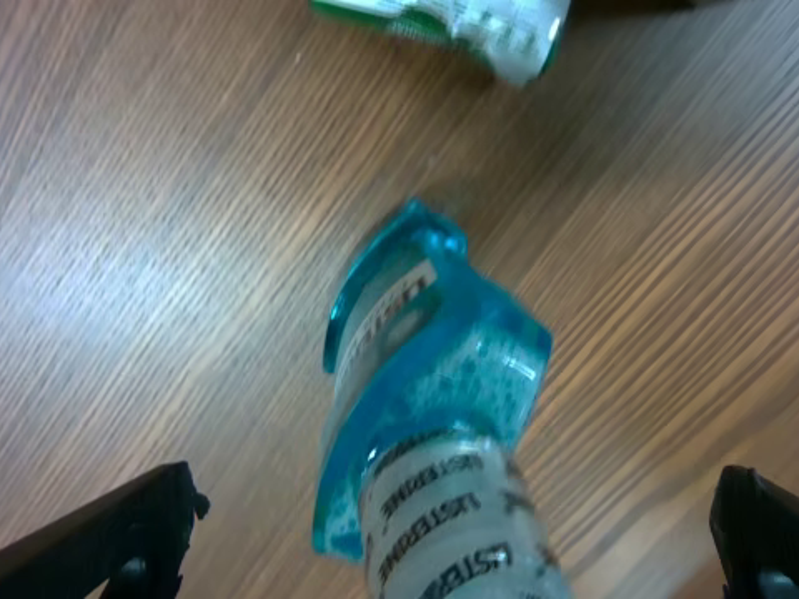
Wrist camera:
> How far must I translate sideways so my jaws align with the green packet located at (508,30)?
0.019 meters right.
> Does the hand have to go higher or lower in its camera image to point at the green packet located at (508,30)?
Up.
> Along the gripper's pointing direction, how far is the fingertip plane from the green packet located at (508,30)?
Approx. 0.135 meters.
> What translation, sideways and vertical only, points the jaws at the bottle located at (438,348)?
0.003 meters left / 0.014 meters up.
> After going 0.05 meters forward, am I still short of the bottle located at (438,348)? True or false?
False.
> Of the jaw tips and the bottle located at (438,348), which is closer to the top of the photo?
The bottle located at (438,348).
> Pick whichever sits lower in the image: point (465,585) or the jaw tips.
Point (465,585).
